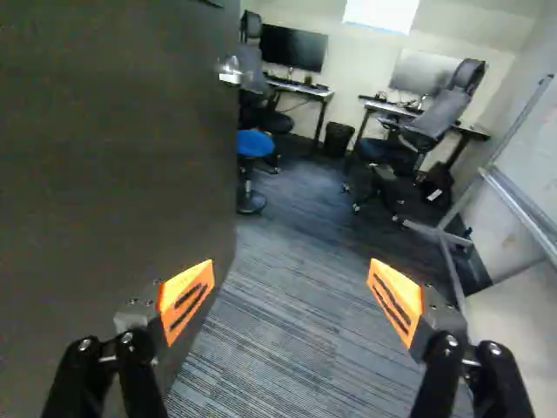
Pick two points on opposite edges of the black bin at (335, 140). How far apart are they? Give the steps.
True size ≈ 29.5 cm
Edges: (325, 138), (347, 143)
Size in pixels = sqrt((347 - 325)^2 + (143 - 138)^2) = 23 px
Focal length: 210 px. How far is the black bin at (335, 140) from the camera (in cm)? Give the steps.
Distance from the camera = focal length * true size / size in pixels = 210 * 29.5 / 23 = 269.3 cm
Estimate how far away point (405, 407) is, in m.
0.85
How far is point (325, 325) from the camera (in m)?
1.07
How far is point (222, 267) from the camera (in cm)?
108.2
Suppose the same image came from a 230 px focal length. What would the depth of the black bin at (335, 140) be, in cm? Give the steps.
Distance from the camera = focal length * true size / size in pixels = 230 * 29.5 / 23 = 295.0 cm
